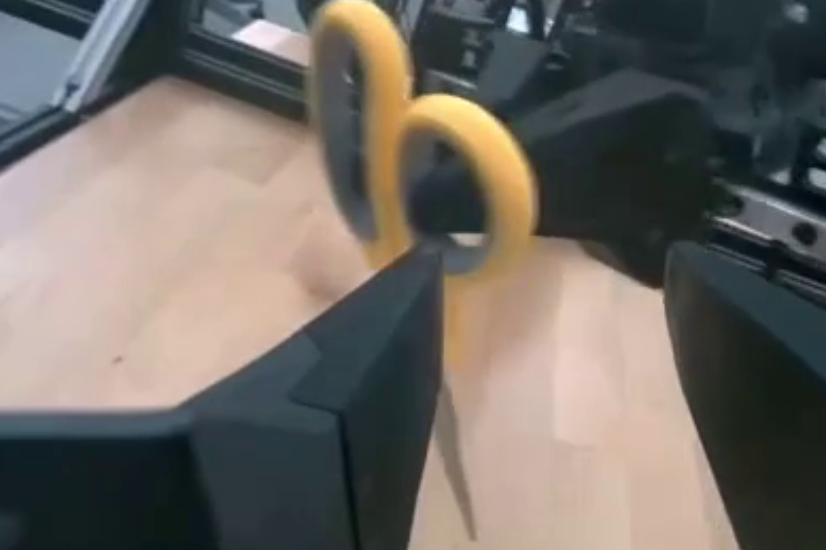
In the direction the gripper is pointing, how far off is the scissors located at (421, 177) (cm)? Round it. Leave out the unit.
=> 6
